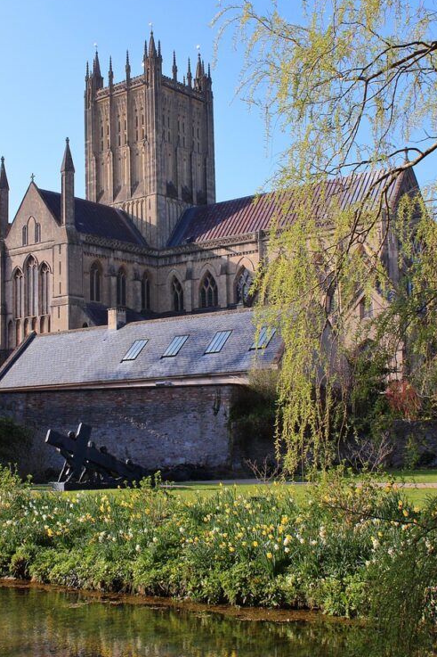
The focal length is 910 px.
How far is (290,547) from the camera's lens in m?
11.4

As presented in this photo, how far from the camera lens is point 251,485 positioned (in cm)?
2007

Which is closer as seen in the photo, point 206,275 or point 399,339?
point 399,339

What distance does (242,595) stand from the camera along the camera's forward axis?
11586mm

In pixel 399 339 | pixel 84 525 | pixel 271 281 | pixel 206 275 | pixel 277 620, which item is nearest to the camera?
pixel 399 339

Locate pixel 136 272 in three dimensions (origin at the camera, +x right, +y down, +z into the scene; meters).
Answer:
(-5.37, -3.68, 59.45)

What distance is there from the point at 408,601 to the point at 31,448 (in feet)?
80.3

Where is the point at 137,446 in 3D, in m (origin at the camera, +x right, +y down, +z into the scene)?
(-2.45, 3.55, 27.42)

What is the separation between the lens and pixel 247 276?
56940 mm

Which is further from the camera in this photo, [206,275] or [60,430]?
[206,275]

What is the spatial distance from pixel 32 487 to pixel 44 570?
8784 mm

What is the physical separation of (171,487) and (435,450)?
26.3 ft

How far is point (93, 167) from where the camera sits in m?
70.0

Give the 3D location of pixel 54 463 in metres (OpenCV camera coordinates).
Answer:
(-4.98, 4.08, 27.45)

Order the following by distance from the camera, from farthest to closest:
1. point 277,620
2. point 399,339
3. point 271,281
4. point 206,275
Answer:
1. point 206,275
2. point 277,620
3. point 271,281
4. point 399,339

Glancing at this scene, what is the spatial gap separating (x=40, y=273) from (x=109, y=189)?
46.6 feet

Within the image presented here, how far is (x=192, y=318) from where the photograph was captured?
3380cm

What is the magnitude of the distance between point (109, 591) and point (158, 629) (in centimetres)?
236

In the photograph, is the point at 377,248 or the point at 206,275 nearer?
the point at 377,248

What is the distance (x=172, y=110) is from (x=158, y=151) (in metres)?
4.35

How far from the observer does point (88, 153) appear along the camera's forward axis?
232 feet

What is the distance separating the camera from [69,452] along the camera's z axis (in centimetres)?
2072

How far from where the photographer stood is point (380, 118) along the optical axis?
543 centimetres
